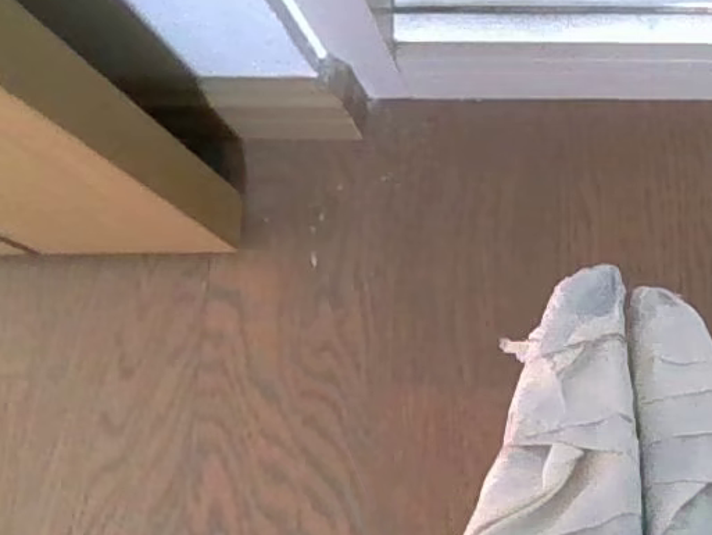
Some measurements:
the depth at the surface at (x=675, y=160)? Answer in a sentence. Measured from the camera, the surface at (x=675, y=160) is 24.2 inches away.
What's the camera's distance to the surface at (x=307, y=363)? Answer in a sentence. The surface at (x=307, y=363) sits 25.2 inches from the camera.
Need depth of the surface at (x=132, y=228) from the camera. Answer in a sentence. The surface at (x=132, y=228) sits 24.4 inches from the camera.
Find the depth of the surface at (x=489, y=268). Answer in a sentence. The camera is separated from the surface at (x=489, y=268) by 24.7 inches.
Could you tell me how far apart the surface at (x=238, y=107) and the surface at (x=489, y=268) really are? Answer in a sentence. The surface at (x=238, y=107) and the surface at (x=489, y=268) are 8.0 inches apart.
